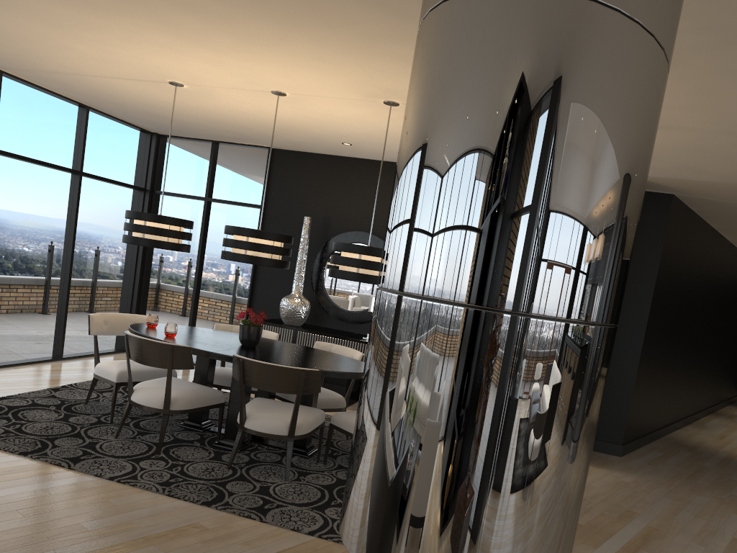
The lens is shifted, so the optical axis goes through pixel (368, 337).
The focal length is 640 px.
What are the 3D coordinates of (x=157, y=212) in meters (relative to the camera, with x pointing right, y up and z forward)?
(-2.62, 1.56, 7.91)

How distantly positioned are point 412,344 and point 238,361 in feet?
10.4

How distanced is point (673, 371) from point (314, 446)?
199 inches

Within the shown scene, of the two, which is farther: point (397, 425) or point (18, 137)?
point (18, 137)

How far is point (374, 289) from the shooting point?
23.7 ft

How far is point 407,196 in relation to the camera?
4.38 feet

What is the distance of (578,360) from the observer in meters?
1.32

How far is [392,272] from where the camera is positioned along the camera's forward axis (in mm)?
1367

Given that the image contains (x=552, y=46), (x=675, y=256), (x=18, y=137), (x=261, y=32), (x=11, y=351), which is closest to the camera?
(x=552, y=46)

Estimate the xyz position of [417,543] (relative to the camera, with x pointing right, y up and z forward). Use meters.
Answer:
(0.10, -0.42, 1.28)

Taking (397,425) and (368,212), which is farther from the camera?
(368,212)

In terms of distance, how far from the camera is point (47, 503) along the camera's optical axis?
136 inches

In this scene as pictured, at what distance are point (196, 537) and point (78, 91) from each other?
15.5 feet

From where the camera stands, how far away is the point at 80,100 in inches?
254

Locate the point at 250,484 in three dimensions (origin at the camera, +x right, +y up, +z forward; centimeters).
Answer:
(-77, -96, 415)

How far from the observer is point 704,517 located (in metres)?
5.05

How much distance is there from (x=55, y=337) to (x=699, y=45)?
21.2 feet

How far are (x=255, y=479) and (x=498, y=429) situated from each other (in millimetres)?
3254

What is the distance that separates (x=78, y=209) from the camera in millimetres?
6802

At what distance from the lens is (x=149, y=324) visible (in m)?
5.17

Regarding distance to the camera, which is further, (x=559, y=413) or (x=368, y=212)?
(x=368, y=212)

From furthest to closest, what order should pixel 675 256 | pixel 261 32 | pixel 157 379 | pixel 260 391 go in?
1. pixel 675 256
2. pixel 260 391
3. pixel 157 379
4. pixel 261 32

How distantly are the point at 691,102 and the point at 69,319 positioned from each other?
6.30 meters
